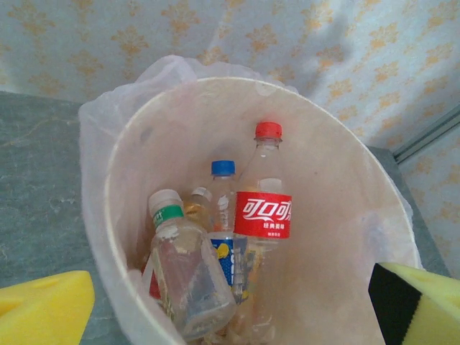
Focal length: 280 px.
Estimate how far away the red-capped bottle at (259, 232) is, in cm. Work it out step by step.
Actual span ≈ 5.8 cm
Edges: (235, 231), (289, 234)
Span in the image = √((289 - 235)² + (234 - 231)²) = 54 px
Depth = focal length · actual span / span in the image = 280 · 5.8 / 54 = 30.1 cm
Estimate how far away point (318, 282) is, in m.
0.31
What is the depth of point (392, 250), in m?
0.25
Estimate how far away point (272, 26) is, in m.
0.47
